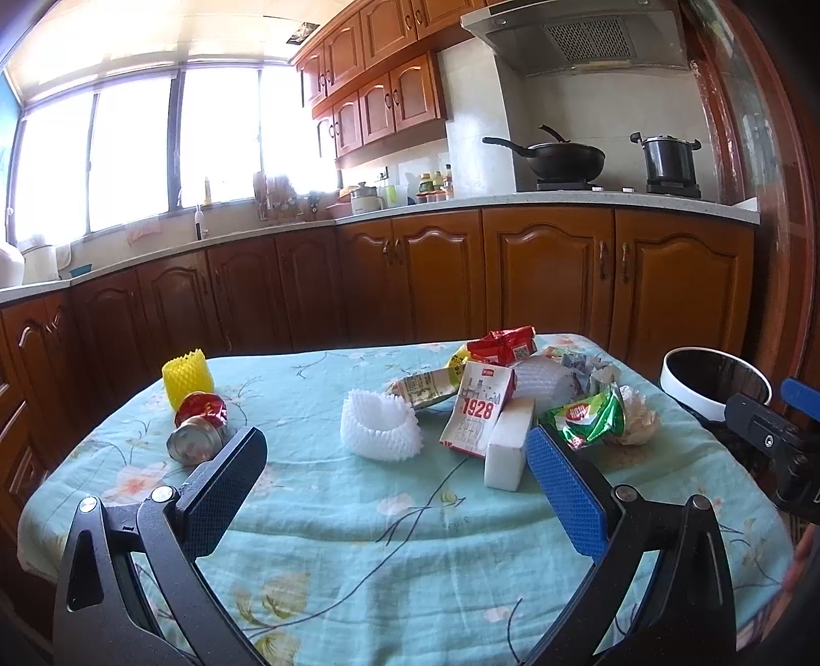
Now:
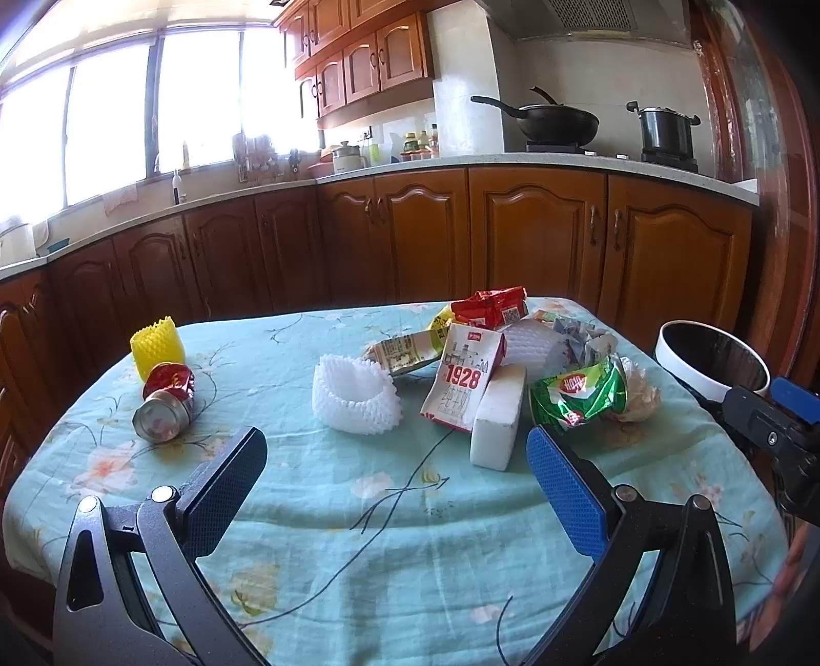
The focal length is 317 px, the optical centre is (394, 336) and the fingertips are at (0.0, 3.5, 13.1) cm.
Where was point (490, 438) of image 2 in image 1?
[502, 461]
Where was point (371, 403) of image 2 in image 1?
[396, 432]
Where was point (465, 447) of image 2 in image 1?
[479, 471]
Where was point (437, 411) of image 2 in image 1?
[455, 439]
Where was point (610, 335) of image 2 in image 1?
[613, 366]
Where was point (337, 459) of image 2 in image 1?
[363, 483]
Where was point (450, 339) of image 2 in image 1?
[466, 376]
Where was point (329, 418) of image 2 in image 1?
[357, 446]
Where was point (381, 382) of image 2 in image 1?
[404, 414]
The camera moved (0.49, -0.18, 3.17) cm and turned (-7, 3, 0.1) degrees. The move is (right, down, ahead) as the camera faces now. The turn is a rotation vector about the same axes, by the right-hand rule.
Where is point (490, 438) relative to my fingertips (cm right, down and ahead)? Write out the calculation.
In image 1: (502, 461)
Lens distortion: too large to triangulate
Estimated depth ~ 20.4 cm
Right of the camera ~ 6.6 cm
Down from the camera ~ 7.0 cm
Offset = (right, down, depth) - fingertips = (6.6, 7.0, 20.4) - (0.0, 3.5, 13.1) = (6.6, 3.5, 7.3) cm
Would closing now pinch that exact spot? no
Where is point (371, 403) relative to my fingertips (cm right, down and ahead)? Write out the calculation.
In image 1: (396, 432)
Lens distortion: too large to triangulate
Estimated depth ~ 24.4 cm
Right of the camera = (x - centre x) * depth / focal length = (371 - 394) * 24.4 / 317 = -1.8 cm
Down from the camera = (y - centre y) * depth / focal length = (403 - 336) * 24.4 / 317 = 5.2 cm
Offset = (right, down, depth) - fingertips = (-1.8, 5.2, 24.4) - (0.0, 3.5, 13.1) = (-1.8, 1.7, 11.3) cm
Would closing now pinch that exact spot? no
